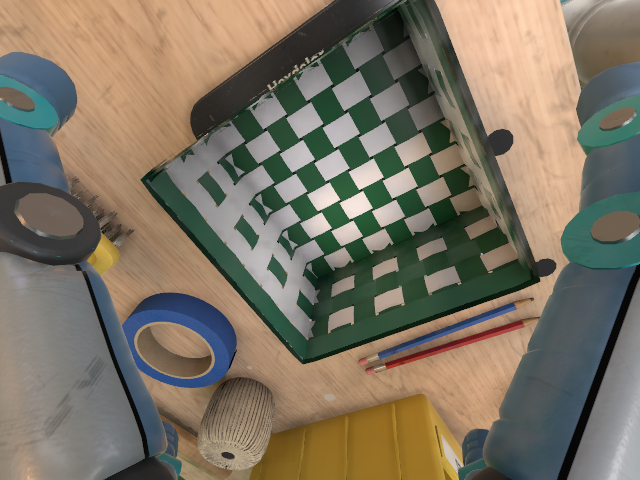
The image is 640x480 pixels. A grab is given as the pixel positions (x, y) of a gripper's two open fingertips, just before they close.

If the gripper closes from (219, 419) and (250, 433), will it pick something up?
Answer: No

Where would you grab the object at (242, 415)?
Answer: [[197, 413], [278, 434]]

